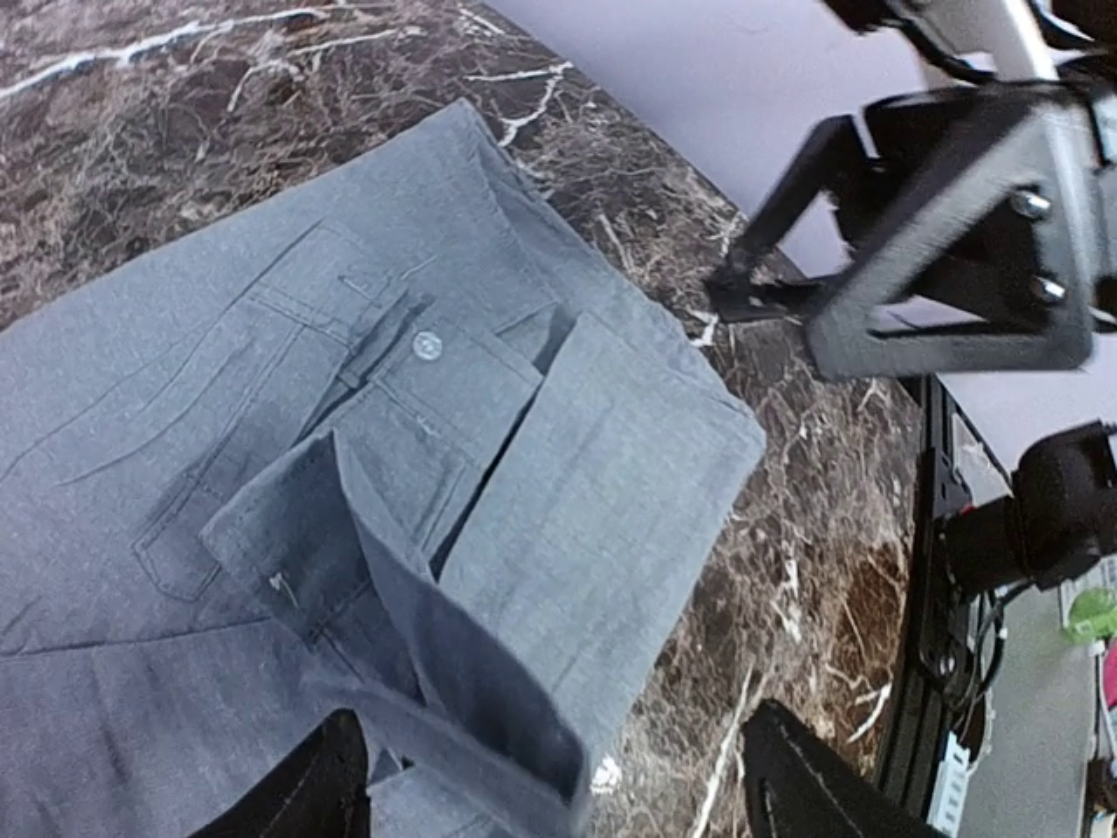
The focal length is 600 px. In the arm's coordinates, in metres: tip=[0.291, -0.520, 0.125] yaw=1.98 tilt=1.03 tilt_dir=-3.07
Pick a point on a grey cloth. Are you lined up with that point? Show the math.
Grey cloth: at (367, 449)
Going straight down, the gripper lands at: (416, 735)
Gap right in the picture ≈ -0.022 m
Gap up in the picture ≈ 0.091 m
Picture right, in the arm's axes = (cos(yaw), sin(yaw)) = (cos(1.98), sin(1.98)) = (-0.398, 0.917)
Picture up, in the arm's axes = (-sin(yaw), cos(yaw)) = (-0.917, -0.398)
Move = gap right × picture right + gap up × picture up = -0.022 × (-0.398, 0.917) + 0.091 × (-0.917, -0.398) = (-0.075, -0.056) m
Target = tip + move = (0.291, -0.520) + (-0.075, -0.056) = (0.216, -0.576) m
Distance to move = √((-0.075)² + (-0.056)²) = 0.094 m
Lined up (within 0.02 m)? 0.094 ≥ 0.02, so no
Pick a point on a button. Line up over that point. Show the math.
Button: at (428, 344)
Going straight down, the gripper lands at: (416, 735)
Gap right in the picture ≈ -0.006 m
Gap up in the picture ≈ 0.138 m
Picture right, in the arm's axes = (cos(yaw), sin(yaw)) = (cos(1.98), sin(1.98)) = (-0.398, 0.917)
Picture up, in the arm's axes = (-sin(yaw), cos(yaw)) = (-0.917, -0.398)
Move = gap right × picture right + gap up × picture up = -0.006 × (-0.398, 0.917) + 0.138 × (-0.917, -0.398) = (-0.124, -0.060) m
Target = tip + move = (0.291, -0.520) + (-0.124, -0.060) = (0.167, -0.580) m
Distance to move = √((-0.124)² + (-0.060)²) = 0.138 m
Lined up already (within 0.02 m)? 0.138 ≥ 0.02, so no
